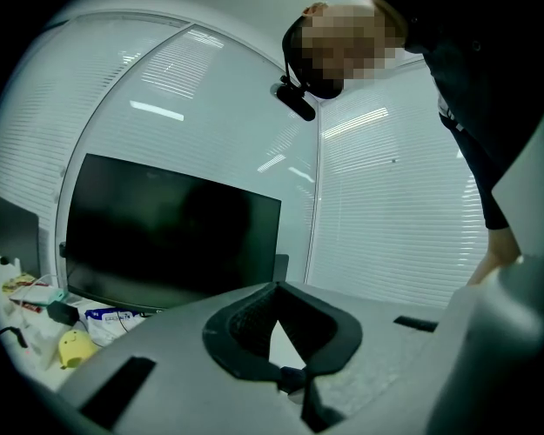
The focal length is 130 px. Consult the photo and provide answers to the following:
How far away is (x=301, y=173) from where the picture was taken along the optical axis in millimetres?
774

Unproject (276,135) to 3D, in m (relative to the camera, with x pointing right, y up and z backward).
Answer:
(0.023, 0.460, -0.664)

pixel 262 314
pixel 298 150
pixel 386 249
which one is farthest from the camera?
pixel 298 150

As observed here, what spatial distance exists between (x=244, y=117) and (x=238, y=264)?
66.1 centimetres

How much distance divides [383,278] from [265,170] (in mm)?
772

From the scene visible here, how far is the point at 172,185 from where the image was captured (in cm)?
27.3

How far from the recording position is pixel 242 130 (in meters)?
0.549

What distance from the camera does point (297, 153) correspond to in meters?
0.755

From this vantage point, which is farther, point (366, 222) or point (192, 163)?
point (366, 222)

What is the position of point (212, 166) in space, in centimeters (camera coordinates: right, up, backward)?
(-23.7, 20.4, -48.2)

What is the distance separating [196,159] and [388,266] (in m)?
0.944

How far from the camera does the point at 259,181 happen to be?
0.607m

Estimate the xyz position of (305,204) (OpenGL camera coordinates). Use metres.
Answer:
(0.202, 0.078, -0.787)

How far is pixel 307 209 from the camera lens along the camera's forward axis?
2.630 ft

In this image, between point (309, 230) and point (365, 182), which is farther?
point (309, 230)

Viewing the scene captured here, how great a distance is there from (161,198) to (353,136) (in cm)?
101.6

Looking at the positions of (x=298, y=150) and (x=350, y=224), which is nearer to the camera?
(x=350, y=224)

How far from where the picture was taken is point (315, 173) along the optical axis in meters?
0.855

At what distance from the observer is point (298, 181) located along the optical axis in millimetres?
758

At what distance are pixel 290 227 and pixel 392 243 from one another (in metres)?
0.522

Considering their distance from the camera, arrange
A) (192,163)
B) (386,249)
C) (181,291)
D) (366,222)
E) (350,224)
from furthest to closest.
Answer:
1. (350,224)
2. (366,222)
3. (386,249)
4. (192,163)
5. (181,291)

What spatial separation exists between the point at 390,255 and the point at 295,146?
784mm

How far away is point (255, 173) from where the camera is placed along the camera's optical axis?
1.947 ft
